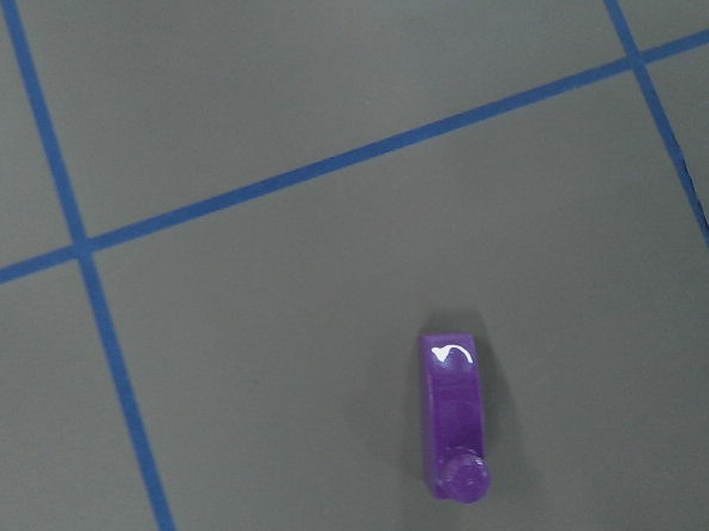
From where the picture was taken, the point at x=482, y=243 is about 37.7cm away.
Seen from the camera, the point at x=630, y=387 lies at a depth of 37.2cm.
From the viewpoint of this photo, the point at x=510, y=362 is 37.0cm away.
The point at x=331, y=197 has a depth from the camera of 37.4cm.
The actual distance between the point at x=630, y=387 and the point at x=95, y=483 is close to 35.0cm.
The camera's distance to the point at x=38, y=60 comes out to 37.2cm.
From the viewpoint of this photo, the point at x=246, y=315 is 36.2cm away.
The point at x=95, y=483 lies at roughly 34.6cm from the camera.
